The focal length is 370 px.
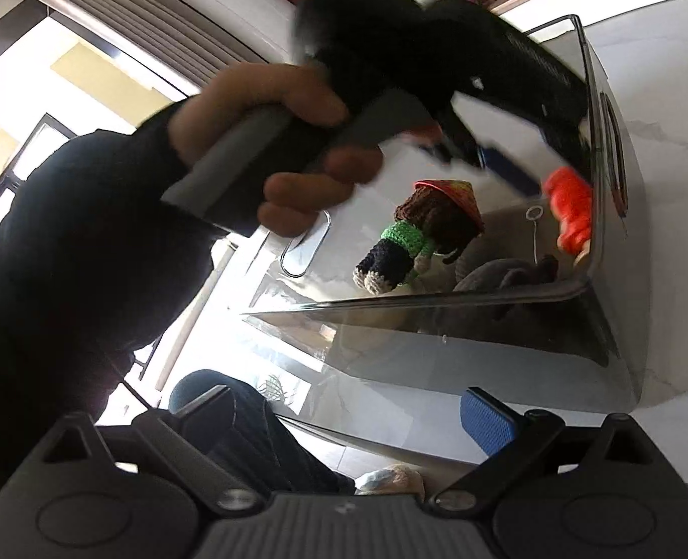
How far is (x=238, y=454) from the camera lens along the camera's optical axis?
0.36m

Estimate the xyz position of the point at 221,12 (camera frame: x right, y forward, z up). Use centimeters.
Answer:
(-61.0, 145.7, 135.4)

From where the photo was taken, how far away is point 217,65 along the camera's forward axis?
154.5 centimetres

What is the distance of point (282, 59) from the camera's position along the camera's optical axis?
5.598 ft

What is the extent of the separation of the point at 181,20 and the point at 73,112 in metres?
1.23

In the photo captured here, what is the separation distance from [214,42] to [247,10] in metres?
0.24

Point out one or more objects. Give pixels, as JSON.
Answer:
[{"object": "crocheted doll", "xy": [421, 226]}, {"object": "grey plush toy", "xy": [496, 276]}]

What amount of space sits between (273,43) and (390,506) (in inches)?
79.82

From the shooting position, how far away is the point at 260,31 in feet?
5.09

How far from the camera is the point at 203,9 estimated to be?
4.748ft

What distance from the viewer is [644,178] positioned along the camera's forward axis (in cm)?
19.1

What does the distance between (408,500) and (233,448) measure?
14.35 inches

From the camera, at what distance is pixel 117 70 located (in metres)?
1.79

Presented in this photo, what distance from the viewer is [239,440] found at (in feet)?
1.22

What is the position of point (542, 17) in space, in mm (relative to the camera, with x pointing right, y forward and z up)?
(847, 1150, 1156)
